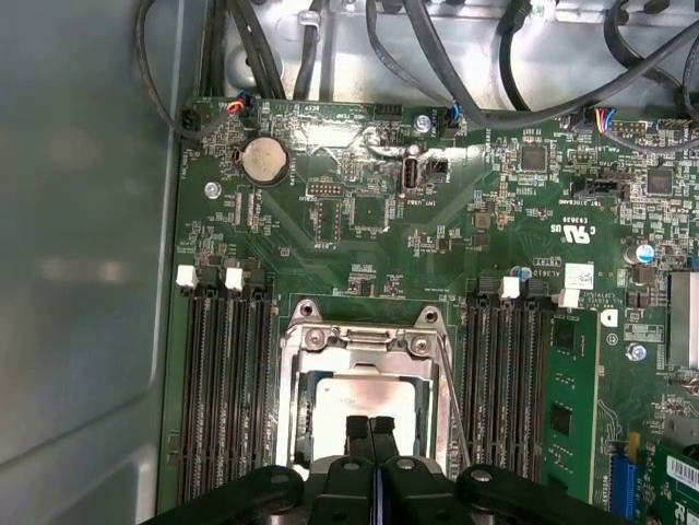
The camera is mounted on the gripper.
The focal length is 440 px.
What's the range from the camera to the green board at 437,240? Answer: 197mm.
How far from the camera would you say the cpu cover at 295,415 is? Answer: 188mm.
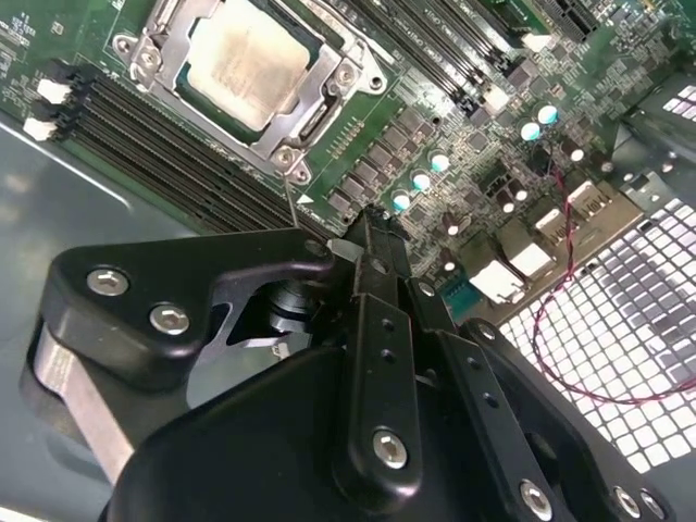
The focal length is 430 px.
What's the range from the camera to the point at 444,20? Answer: 171mm.
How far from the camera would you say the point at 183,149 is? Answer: 207mm.
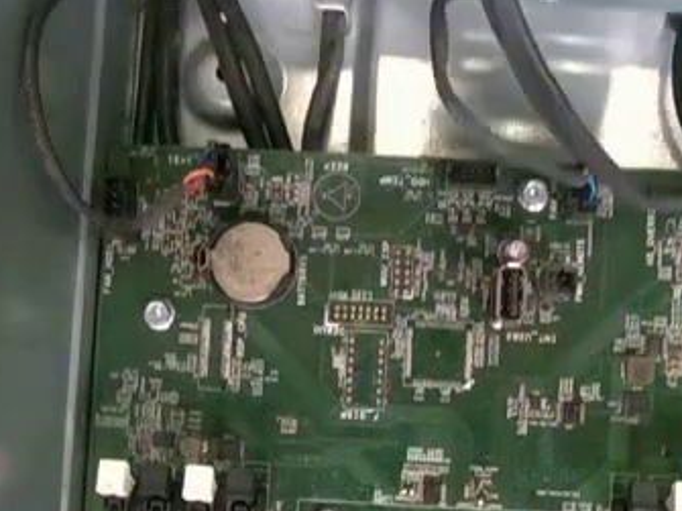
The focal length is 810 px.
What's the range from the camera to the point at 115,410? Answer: 209mm.
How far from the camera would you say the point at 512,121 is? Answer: 224mm.
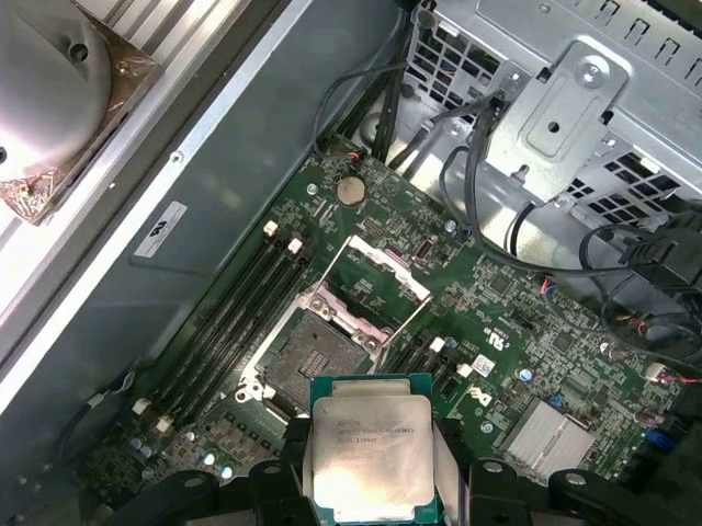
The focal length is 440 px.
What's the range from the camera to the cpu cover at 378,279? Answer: 305mm.
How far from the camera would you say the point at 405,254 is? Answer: 306mm.
